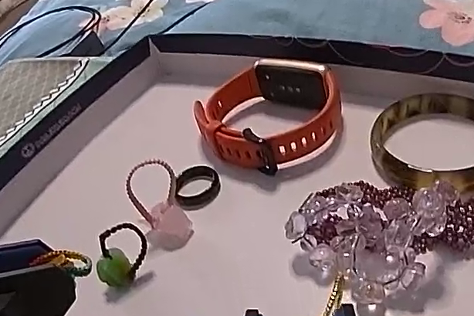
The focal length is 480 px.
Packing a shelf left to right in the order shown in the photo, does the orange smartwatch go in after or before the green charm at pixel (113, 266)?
after
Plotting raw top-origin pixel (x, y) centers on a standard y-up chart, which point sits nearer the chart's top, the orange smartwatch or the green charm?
the green charm
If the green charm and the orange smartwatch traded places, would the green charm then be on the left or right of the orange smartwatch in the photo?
right
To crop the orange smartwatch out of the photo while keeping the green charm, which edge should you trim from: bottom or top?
top
